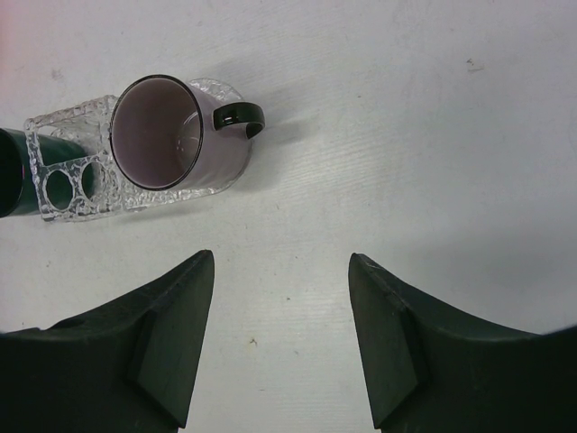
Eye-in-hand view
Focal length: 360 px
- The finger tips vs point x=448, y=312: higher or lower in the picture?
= higher
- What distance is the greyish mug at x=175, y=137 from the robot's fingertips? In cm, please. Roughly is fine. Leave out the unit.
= 24
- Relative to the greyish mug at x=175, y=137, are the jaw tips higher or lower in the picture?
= lower
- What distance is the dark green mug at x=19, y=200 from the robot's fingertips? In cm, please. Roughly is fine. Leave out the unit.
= 31
